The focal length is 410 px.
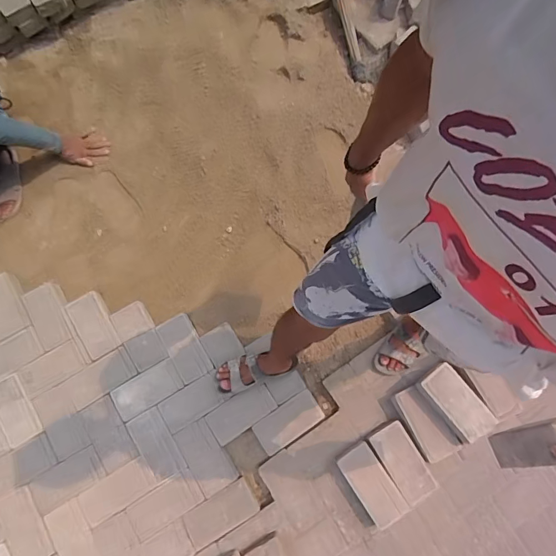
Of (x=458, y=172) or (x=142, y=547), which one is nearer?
(x=458, y=172)

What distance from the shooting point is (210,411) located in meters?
1.226

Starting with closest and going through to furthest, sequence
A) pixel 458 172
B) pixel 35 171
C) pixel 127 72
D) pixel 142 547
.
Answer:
1. pixel 458 172
2. pixel 142 547
3. pixel 35 171
4. pixel 127 72

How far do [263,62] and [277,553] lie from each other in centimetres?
160.2

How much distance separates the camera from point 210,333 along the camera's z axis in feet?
4.230

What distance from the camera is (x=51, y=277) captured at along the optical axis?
1.332m

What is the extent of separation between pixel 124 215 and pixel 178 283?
0.313 m

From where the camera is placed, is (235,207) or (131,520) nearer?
(131,520)

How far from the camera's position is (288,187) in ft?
4.691

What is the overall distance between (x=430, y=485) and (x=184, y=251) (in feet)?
3.326

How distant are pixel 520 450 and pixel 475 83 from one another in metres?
0.706

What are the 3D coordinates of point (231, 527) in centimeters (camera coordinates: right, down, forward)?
(-12.8, 69.2, 113.5)

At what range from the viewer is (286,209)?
1.417m

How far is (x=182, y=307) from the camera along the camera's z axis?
131.0 cm

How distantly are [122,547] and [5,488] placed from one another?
36.6 centimetres

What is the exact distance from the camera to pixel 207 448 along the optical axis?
3.928 ft

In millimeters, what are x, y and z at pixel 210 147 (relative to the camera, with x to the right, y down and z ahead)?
(-241, -466, 1468)

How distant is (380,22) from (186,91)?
79.2 cm

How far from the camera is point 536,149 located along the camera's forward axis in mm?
210

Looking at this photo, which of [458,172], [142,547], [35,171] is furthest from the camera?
[35,171]

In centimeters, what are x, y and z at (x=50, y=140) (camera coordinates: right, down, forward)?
(-72.8, -44.0, 131.4)

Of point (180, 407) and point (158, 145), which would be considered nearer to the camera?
point (180, 407)

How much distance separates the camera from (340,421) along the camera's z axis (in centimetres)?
122.0
